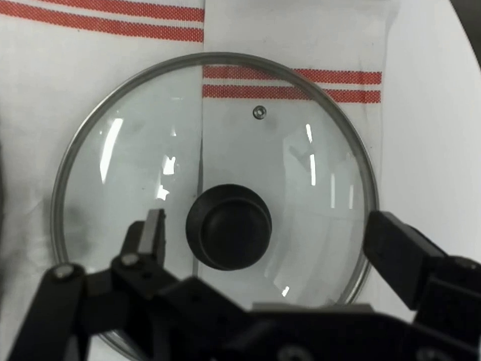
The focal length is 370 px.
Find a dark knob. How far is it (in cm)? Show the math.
Pixel: (228, 224)
Endpoints: (186, 227), (271, 227)
Span in the image = 271 − 186 = 85 px
True span ≈ 5.7 cm
Distance = focal length × true span / span in the image = 370 × 5.7 / 85 = 24.8 cm
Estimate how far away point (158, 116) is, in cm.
27.4
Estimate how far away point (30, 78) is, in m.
0.262
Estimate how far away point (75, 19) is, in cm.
26.2
